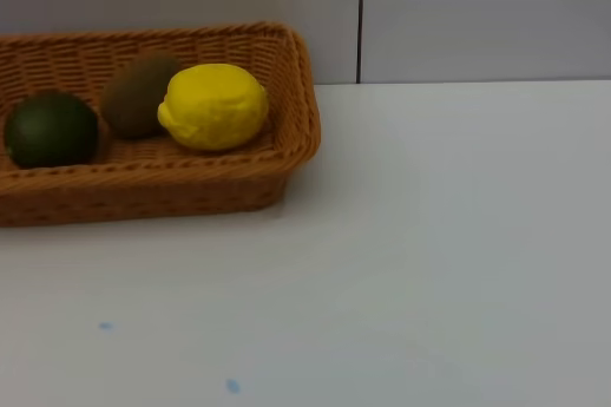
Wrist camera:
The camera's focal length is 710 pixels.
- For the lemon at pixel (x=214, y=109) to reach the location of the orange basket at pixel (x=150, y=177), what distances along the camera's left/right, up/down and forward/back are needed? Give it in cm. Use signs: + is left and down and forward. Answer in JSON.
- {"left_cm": 3.3, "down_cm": 6.1, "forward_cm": -6.1}
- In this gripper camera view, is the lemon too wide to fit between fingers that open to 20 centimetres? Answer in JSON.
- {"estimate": false}
